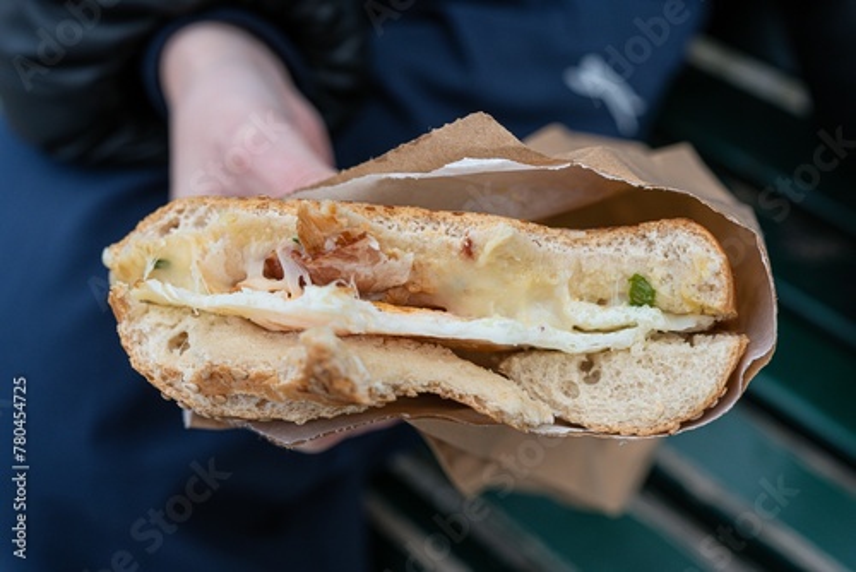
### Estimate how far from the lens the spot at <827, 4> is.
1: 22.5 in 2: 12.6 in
2

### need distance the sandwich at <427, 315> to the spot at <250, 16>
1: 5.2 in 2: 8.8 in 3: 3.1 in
1

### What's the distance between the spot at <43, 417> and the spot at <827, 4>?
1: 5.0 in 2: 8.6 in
2

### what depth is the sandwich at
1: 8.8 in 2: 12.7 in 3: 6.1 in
1

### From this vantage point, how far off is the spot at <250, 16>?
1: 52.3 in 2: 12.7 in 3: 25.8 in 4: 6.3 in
2

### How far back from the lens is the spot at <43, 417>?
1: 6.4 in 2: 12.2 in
2

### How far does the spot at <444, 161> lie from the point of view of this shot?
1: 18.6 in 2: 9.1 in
2

